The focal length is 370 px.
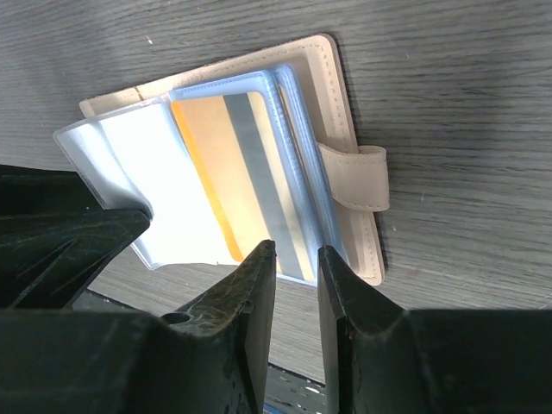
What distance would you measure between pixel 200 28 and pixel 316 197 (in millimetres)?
81

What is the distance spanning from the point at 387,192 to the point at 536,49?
6.1 cm

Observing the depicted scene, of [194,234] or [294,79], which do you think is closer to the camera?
[294,79]

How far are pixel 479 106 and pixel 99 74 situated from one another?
0.18m

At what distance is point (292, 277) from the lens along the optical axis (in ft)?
0.58

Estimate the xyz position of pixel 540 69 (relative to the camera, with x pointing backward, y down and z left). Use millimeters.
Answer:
(-95, -37, -72)

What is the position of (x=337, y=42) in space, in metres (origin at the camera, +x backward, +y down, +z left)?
(-0.122, -0.054, -0.021)

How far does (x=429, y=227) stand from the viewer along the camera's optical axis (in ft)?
0.46

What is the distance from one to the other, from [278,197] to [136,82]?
0.09 meters

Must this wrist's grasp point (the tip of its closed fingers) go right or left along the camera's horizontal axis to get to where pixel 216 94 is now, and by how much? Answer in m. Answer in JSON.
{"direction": "left", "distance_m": 0.031}

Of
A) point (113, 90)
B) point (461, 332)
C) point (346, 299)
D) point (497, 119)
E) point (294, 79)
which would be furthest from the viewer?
point (113, 90)

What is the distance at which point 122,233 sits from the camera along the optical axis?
0.671ft

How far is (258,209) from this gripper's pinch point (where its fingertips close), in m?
0.03

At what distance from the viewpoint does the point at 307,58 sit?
0.419 ft

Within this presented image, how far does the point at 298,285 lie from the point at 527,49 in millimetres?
148

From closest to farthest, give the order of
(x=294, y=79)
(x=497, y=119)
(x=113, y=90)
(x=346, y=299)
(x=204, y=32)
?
1. (x=346, y=299)
2. (x=497, y=119)
3. (x=294, y=79)
4. (x=204, y=32)
5. (x=113, y=90)

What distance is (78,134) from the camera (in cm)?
19.9

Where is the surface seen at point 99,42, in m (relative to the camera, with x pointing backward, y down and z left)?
(-0.185, -0.079, 0.085)

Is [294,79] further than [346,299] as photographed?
Yes

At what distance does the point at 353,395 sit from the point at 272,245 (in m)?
0.09

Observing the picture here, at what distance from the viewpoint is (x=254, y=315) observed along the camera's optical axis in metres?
0.09

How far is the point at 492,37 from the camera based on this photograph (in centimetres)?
9.8

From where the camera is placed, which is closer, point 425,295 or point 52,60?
point 425,295

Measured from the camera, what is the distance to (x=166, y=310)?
1.030ft

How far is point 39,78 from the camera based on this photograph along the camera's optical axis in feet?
0.76

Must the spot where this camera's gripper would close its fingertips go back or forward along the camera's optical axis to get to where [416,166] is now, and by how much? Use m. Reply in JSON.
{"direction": "back", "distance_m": 0.020}

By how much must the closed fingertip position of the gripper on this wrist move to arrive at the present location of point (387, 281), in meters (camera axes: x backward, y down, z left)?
(-0.016, 0.016, -0.043)
